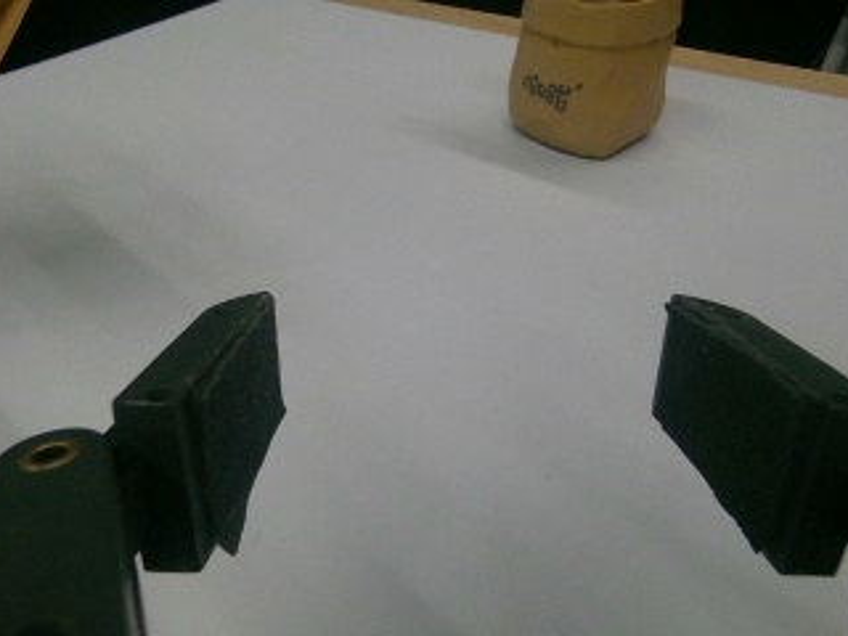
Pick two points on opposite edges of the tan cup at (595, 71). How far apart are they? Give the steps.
True span ≈ 7.7 cm
Edges: (514, 56), (663, 84)
Span in pixels = √((663 - 514)² + (84 - 56)²) = 152 px
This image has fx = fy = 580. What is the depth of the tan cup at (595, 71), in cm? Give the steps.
Distance = focal length × true span / span in pixels = 580 × 7.7 / 152 = 29.4 cm
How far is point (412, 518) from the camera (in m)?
0.170
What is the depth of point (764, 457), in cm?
7.6
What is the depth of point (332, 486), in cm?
18.0
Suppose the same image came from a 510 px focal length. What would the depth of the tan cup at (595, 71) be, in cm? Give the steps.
Distance = focal length × true span / span in pixels = 510 × 7.7 / 152 = 25.8 cm
